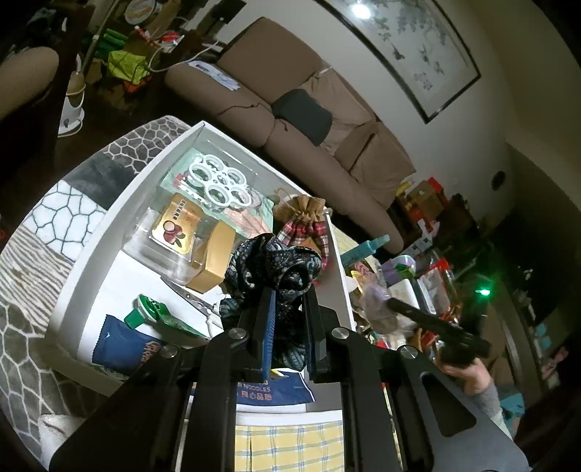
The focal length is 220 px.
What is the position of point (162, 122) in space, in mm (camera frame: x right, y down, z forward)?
(-296, -262, 414)

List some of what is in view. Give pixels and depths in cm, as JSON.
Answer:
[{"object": "dark paisley cloth", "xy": [272, 261], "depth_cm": 11.0}, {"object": "white tray", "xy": [99, 249], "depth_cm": 12.7}, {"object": "gold tin", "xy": [214, 254], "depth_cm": 25.0}, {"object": "plaid drawstring pouch", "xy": [309, 229], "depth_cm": 38.7}]

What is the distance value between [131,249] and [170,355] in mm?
226

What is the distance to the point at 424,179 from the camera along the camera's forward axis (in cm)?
209.8

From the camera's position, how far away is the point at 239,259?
11.3cm

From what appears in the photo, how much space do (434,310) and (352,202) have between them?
812 mm

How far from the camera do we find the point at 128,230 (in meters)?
0.22

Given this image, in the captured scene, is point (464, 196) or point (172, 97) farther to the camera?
point (464, 196)

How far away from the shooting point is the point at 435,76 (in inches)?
51.60

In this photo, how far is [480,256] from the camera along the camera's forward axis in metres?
2.31

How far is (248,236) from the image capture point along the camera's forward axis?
0.33 metres

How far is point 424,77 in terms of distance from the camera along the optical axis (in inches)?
52.46

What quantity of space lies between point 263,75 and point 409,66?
1.25 meters

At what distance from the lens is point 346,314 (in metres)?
0.30

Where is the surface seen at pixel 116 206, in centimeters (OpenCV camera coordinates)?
(-14.2, -2.3, 14.4)

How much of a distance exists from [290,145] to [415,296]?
0.85 m

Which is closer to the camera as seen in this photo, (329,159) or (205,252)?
(205,252)

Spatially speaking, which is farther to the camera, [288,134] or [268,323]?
[288,134]
